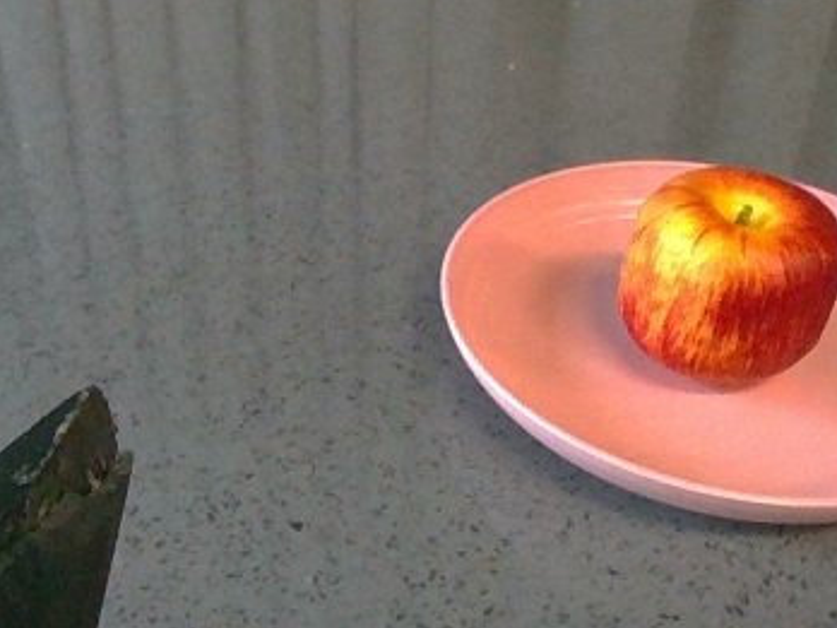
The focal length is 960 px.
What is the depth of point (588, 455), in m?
0.274
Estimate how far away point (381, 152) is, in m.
0.494
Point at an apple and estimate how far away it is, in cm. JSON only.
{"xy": [734, 258], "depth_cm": 29.3}
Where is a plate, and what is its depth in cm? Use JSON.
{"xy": [814, 443], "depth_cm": 30.8}
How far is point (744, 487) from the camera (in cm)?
29.1
